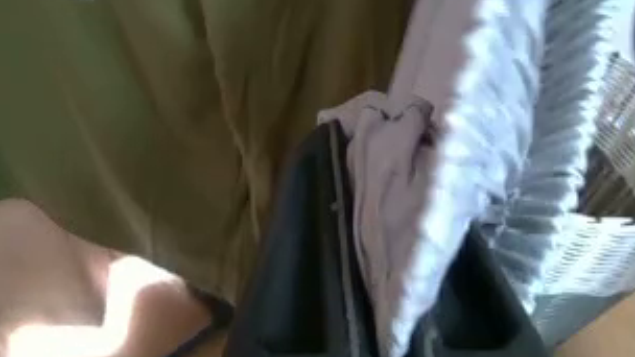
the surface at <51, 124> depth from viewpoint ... 21.6 inches
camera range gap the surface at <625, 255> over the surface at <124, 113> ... 8.5 inches
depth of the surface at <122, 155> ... 21.4 inches
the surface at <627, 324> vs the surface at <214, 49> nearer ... the surface at <214, 49>
